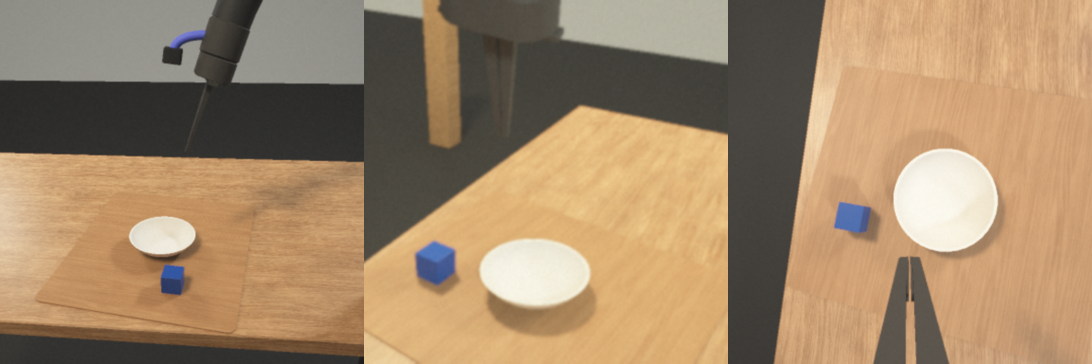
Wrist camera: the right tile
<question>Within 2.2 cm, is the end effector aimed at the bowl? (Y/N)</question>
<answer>N</answer>
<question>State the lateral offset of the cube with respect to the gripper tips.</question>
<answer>Left: 6.7 cm</answer>
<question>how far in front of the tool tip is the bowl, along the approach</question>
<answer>19.6 cm</answer>
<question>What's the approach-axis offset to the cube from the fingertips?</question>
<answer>17.6 cm</answer>
